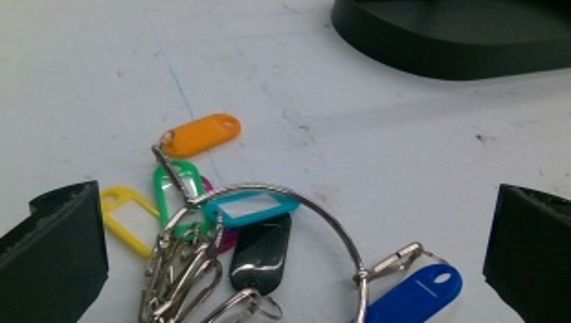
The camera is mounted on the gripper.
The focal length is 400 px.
please estimate depth for the dark blue tag at <406, 307> Answer: approximately 5.7 inches
For the log: distance between the light blue tag at <250, 206> and the green tag at <171, 191>? Answer: approximately 1.5 inches
Looking at this photo, what's the depth of the black tag at <265, 252>? Answer: approximately 6.5 inches
camera to the yellow tag at <127, 219> distance pls Answer: approximately 6.6 inches
